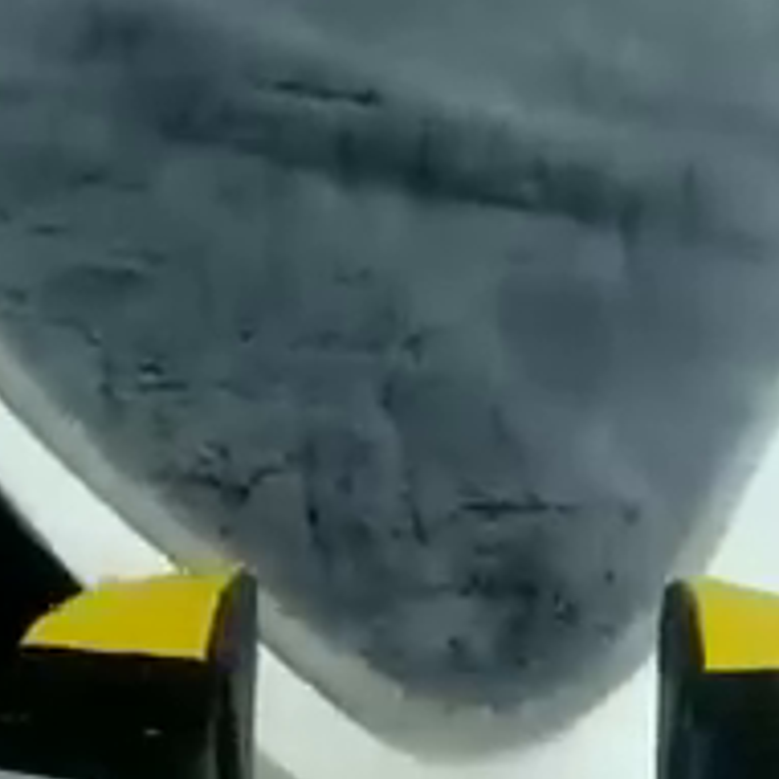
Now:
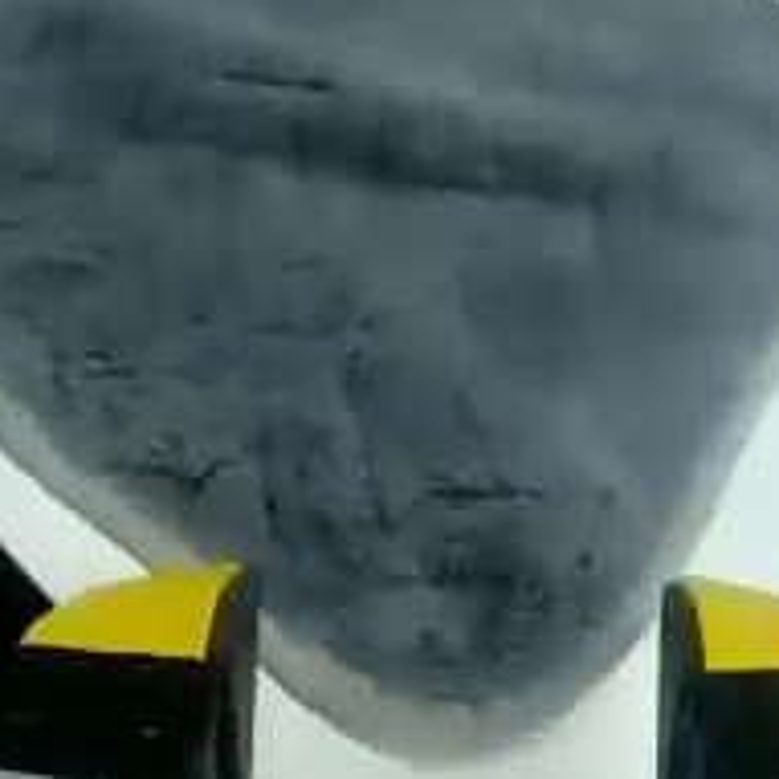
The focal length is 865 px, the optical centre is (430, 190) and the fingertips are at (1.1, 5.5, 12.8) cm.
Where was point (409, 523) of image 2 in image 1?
[443, 535]
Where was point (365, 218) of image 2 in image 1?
[411, 232]
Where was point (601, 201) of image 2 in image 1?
[631, 222]
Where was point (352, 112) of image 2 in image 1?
[398, 125]
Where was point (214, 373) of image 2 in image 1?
[262, 386]
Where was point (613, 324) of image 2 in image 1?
[640, 345]
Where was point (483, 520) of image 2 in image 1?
[513, 532]
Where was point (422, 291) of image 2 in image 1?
[464, 307]
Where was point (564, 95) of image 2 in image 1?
[601, 114]
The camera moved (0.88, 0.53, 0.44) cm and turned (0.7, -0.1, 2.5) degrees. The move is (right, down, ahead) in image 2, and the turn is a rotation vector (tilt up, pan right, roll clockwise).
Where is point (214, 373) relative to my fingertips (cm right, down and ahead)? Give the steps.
Match in image 1: (262, 386)
Lens distortion: small
With the camera's turn undone = (262, 386) rotated by (-0.7, 0.1, -2.5) degrees = (272, 404)
Shift in x = 272 - 214 = 58 px
Pixels from centre = 272 - 430 = -158 px
Depth = (focal length * move right - pixels from centre * move ahead) / shift = (865 * 0.88 - (-158) * 0.44) / 58 = (761.2 - (-69.52)) / 58 = 830.72 / 58 = 14.3 cm
Right of the camera = (x - centre x) * depth / focal length = (214 - 430) * 14.3 / 865 = -3.6 cm
Down from the camera = (y - centre y) * depth / focal length = (373 - 190) * 14.3 / 865 = 3.0 cm
Offset = (right, down, depth) - fingertips = (-3.6, 3.0, 14.3) - (1.1, 5.5, 12.8) = (-4.7, -2.5, 1.5) cm
Between the fingers? no
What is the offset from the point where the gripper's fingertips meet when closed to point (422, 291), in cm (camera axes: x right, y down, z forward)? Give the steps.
Match in image 1: (464, 307)
Lens distortion: small
With the camera's turn undone = (464, 307) rotated by (-0.7, 0.1, -2.5) degrees = (471, 316)
Shift in x = 471 - 422 = 49 px
Pixels from centre = 471 - 430 = 41 px
Depth = (focal length * move right - pixels from centre * move ahead) / shift = (865 * 0.88 - 41 * 0.44) / 49 = (761.2 - 18.04) / 49 = 743.16 / 49 = 15.2 cm
Right of the camera = (x - centre x) * depth / focal length = (422 - 430) * 15.2 / 865 = -0.1 cm
Down from the camera = (y - centre y) * depth / focal length = (291 - 190) * 15.2 / 865 = 1.8 cm
Offset = (right, down, depth) - fingertips = (-0.1, 1.8, 15.2) - (1.1, 5.5, 12.8) = (-1.2, -3.7, 2.4) cm
Between the fingers? no
